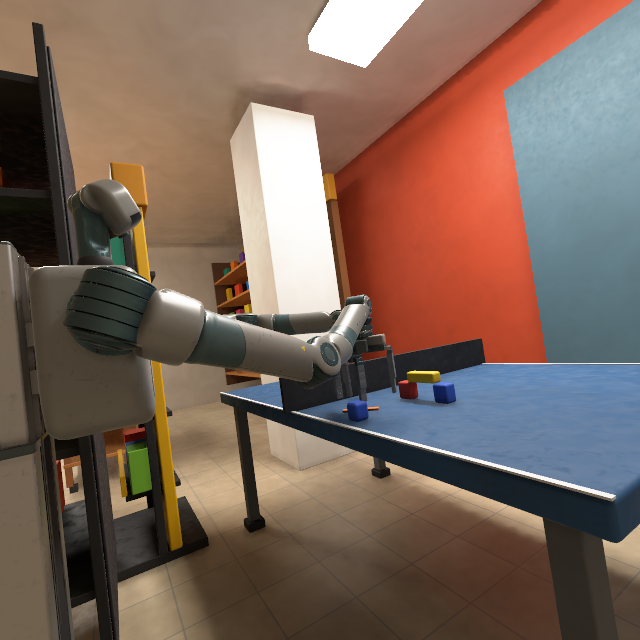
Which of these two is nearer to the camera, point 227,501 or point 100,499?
point 100,499

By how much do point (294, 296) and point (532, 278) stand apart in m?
1.878

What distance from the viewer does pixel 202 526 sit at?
217.7 cm

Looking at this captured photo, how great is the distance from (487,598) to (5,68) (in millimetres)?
4130

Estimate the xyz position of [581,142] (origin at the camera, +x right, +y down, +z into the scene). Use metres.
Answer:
(1.714, -1.163, 2.380)

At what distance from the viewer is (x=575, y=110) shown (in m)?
2.391

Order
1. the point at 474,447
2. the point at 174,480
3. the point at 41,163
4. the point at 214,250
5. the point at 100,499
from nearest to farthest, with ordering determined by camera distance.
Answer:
the point at 474,447, the point at 100,499, the point at 41,163, the point at 174,480, the point at 214,250

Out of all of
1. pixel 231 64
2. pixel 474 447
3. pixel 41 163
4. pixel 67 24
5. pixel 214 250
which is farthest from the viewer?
pixel 214 250

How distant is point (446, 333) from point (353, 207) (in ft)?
6.861

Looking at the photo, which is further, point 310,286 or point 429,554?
point 310,286

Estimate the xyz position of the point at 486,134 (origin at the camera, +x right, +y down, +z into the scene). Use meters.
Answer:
(1.395, -1.554, 3.041)

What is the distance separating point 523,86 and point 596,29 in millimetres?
472

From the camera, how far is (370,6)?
2304 mm

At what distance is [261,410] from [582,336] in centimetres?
226.5

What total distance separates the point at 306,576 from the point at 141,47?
336.5cm

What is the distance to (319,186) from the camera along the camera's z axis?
3214 mm

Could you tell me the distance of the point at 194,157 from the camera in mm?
4037

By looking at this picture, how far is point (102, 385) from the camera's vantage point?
616 millimetres

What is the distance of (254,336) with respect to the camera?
0.676 meters

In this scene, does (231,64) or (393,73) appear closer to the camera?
(231,64)

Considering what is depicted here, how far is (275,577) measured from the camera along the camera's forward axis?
1.616 meters

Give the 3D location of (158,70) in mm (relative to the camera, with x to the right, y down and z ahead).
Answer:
(-1218, -1882, 2738)

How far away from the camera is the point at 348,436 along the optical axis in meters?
0.993
